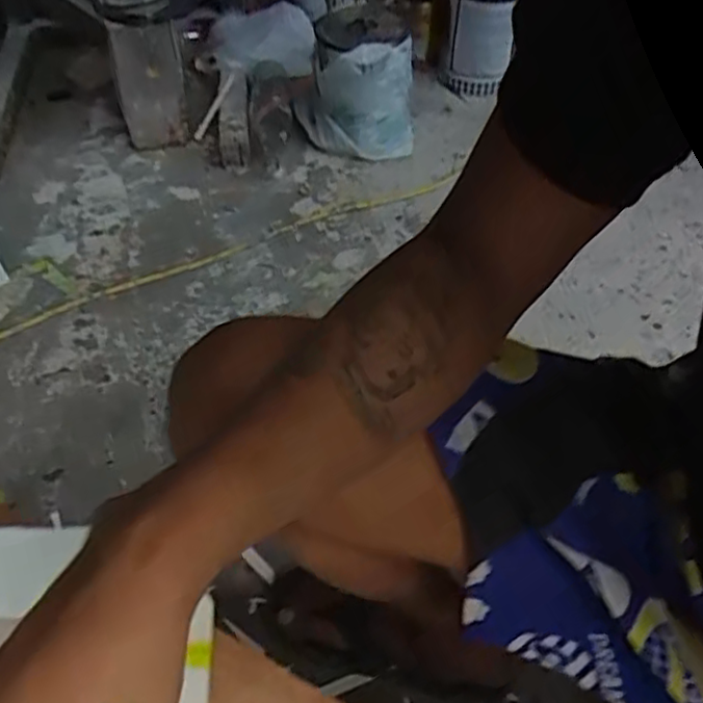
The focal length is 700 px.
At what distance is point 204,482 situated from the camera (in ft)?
0.839

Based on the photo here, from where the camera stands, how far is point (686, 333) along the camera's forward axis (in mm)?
1035

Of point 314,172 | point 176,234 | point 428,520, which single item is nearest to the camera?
point 428,520

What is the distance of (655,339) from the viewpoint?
1.035 m

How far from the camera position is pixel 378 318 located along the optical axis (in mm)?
331

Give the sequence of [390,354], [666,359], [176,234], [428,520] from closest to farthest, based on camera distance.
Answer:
[390,354], [428,520], [666,359], [176,234]

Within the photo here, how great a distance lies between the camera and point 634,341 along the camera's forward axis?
1.034 m

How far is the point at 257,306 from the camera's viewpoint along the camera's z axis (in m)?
1.069

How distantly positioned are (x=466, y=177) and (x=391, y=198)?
86.7 cm

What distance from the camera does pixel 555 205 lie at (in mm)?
330

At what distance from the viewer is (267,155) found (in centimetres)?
125.1

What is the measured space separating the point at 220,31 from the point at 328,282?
642 millimetres

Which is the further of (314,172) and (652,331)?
(314,172)

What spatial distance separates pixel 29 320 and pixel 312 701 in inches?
29.82

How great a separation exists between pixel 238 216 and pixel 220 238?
0.181 feet

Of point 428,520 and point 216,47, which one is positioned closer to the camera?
point 428,520

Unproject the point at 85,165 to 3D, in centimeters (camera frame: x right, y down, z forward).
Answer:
(-48.2, -33.6, 127.4)

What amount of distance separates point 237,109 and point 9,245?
0.470m

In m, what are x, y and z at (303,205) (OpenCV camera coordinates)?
(-0.082, -0.249, 1.199)

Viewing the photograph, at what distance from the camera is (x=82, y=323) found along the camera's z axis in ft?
3.396

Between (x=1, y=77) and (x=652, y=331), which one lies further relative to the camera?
(x=1, y=77)

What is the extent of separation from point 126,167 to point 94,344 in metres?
0.439

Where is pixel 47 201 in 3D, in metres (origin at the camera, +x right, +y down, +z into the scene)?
(-0.523, -0.258, 1.208)
